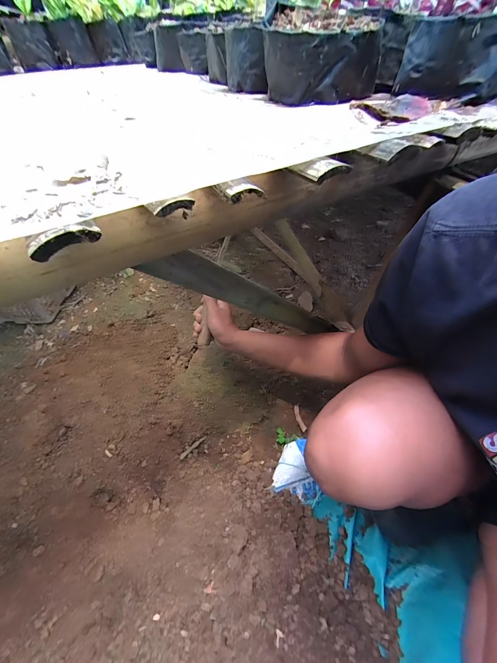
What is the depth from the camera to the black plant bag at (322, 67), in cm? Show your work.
Edges: (264, 67), (377, 68)
Actual span across the line of sight ≈ 14.3 cm
Span in the image = √((377 − 264)² + (68 − 67)²) = 113 px
Focal length ≈ 260 px
Depth = focal length × actual span ÷ span in the image = 260 × 14.3 ÷ 113 = 32.9 cm
